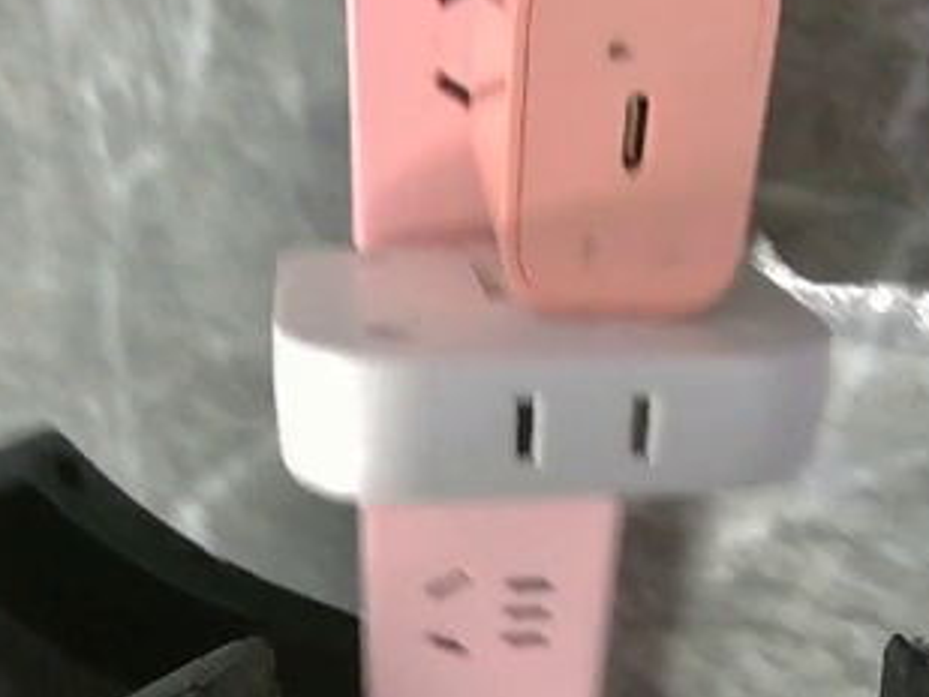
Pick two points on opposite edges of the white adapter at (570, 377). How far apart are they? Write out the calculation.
True size ≈ 6.2 cm
Endpoints: (275, 377), (828, 377)
Size in pixels = 828 − 275 = 553 px
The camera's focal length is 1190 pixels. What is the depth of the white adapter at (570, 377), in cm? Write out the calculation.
Depth = focal length × true size / size in pixels = 1190 × 6.2 / 553 = 13.3 cm
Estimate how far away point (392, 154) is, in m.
0.162
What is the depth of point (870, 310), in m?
0.182
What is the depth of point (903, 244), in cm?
17.3
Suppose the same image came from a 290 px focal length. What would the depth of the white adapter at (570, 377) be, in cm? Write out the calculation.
Depth = focal length × true size / size in pixels = 290 × 6.2 / 553 = 3.3 cm
